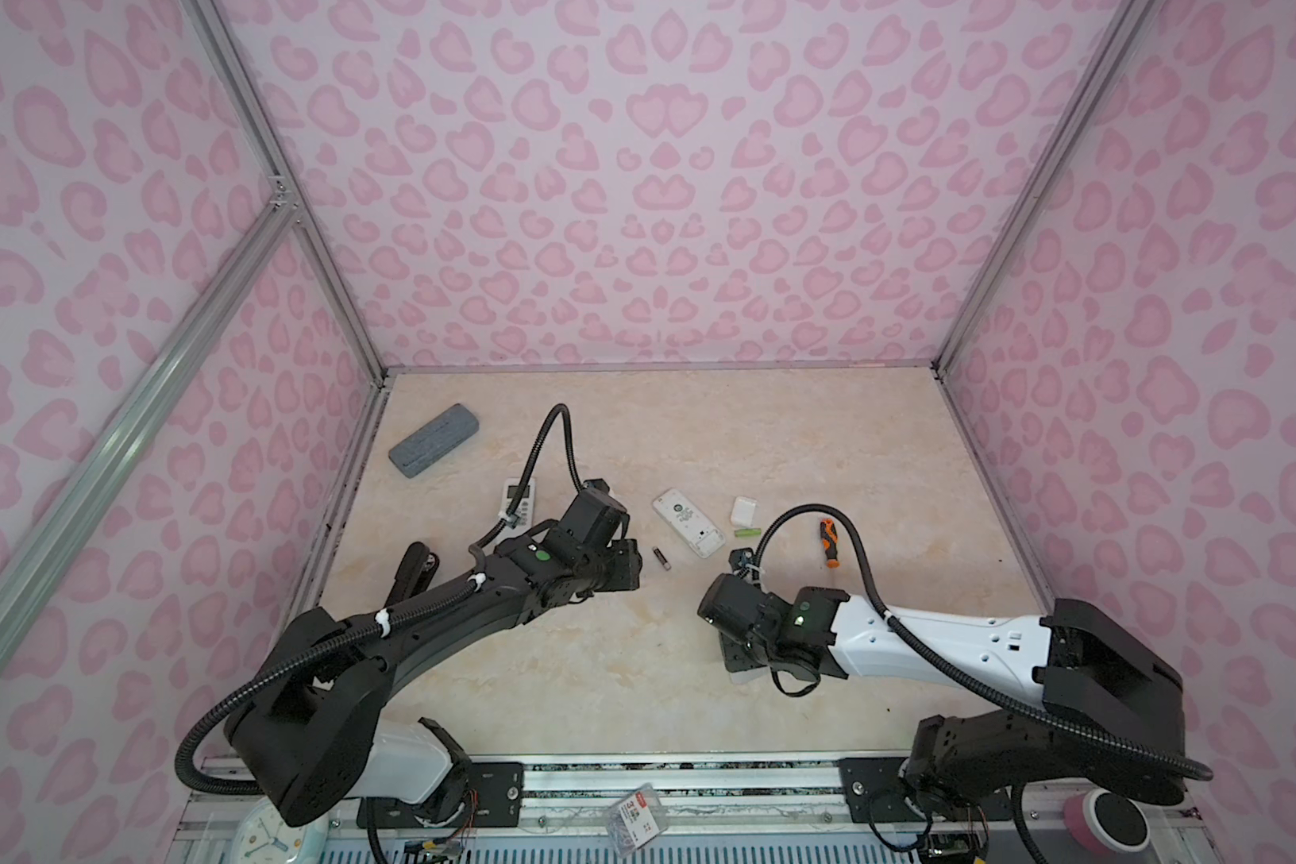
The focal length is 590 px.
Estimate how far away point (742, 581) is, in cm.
66.2
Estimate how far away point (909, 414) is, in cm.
115.8
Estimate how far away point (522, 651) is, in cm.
86.6
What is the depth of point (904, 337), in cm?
123.0
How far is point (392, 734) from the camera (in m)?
0.549
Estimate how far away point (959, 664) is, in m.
0.488
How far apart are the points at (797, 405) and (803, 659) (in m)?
0.666
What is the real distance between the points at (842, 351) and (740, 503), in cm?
45.1
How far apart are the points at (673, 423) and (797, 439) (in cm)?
23.5
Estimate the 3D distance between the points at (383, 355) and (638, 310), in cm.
54.1
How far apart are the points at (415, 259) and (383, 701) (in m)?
0.825
